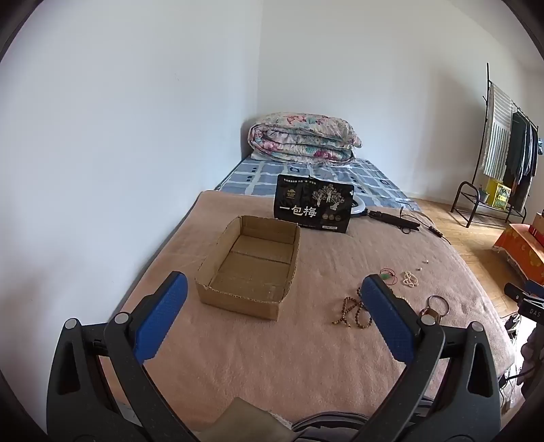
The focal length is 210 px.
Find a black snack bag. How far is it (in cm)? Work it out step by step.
Position in the image: (312, 203)
Edge pixels: (275, 197), (350, 208)
Span in pixels = √((350 - 275)² + (208 - 197)²) = 76 px
Actual span ≈ 23.0 cm
Depth = focal length × actual span / span in pixels = 210 × 23.0 / 76 = 63.6 cm
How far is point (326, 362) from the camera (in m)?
0.274
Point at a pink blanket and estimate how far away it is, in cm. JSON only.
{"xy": [299, 366], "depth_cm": 27.1}
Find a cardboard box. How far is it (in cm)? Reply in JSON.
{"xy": [246, 273], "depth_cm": 44.4}
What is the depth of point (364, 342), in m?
0.303
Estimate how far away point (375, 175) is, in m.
1.285
